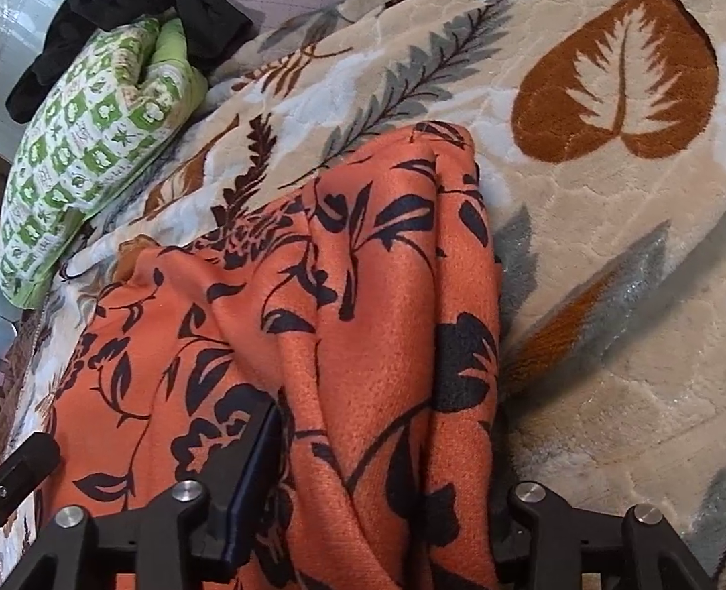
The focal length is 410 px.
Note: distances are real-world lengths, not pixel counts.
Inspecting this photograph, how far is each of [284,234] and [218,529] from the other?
115 millimetres

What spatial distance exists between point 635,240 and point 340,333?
112 millimetres

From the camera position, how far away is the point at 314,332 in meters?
0.105

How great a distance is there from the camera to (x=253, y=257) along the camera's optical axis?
0.170 metres

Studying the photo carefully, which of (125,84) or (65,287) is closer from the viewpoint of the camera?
(125,84)

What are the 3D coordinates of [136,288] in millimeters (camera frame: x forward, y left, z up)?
(226, 139, 4)

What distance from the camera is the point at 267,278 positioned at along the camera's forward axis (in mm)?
143

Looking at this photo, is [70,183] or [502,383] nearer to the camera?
[502,383]

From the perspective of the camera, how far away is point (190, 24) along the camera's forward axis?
0.409 meters

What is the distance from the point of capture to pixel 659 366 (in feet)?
0.351

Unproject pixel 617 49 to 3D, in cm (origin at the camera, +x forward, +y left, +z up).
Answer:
(16.8, -14.3, 13.8)

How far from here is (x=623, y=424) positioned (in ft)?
0.350

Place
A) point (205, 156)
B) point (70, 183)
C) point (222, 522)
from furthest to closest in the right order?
point (70, 183), point (205, 156), point (222, 522)

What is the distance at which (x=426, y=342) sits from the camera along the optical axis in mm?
89

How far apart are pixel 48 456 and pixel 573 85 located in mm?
325

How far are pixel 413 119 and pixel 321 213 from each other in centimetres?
12.4

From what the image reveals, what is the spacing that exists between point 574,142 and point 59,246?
0.637 metres

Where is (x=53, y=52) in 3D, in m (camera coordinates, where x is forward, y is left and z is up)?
(0.403, 0.459, 0.367)

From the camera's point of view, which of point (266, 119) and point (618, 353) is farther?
point (266, 119)

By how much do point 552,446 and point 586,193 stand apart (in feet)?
0.338

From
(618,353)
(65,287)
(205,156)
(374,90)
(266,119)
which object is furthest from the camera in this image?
(65,287)

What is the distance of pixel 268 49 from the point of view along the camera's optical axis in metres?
0.406

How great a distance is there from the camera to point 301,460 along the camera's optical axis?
81mm
